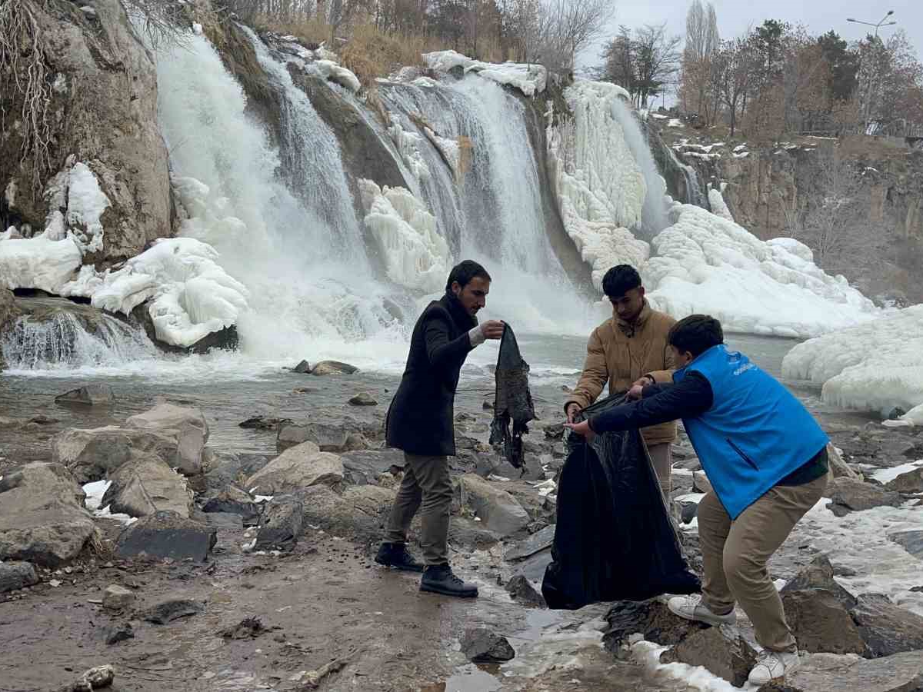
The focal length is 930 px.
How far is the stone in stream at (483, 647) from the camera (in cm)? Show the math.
Endpoints: (460, 650), (514, 650)
Actual span ≈ 20.8 cm
Span in the image = 514 − 460 = 54 px
Depth = focal length × actual span ÷ span in the image = 930 × 20.8 ÷ 54 = 358.2 cm
